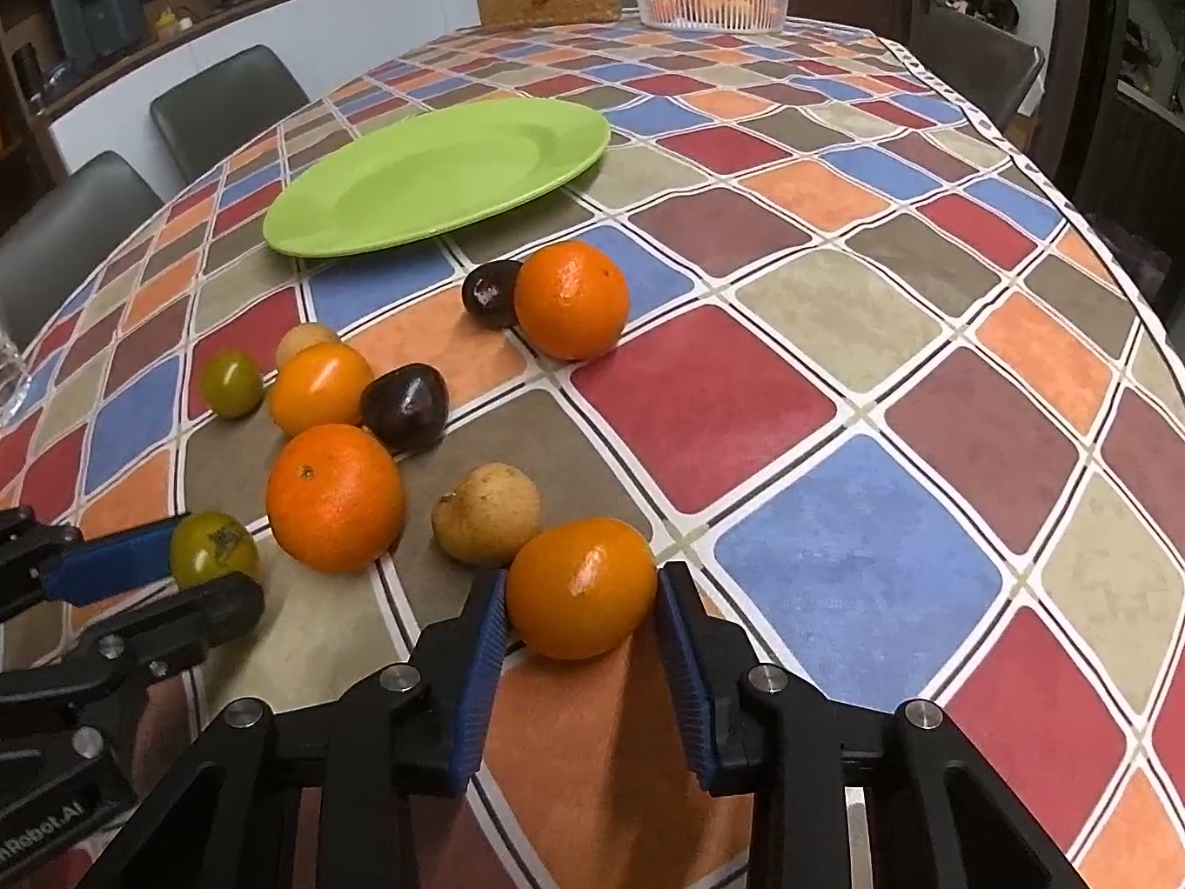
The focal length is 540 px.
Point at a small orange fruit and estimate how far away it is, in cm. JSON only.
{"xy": [572, 290], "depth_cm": 16.2}
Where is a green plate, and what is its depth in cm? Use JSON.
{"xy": [436, 172], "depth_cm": 30.5}
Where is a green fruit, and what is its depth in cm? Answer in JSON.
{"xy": [209, 545], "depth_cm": 11.8}
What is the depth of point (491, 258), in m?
0.24
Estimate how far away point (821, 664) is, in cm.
11.3
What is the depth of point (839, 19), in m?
1.56
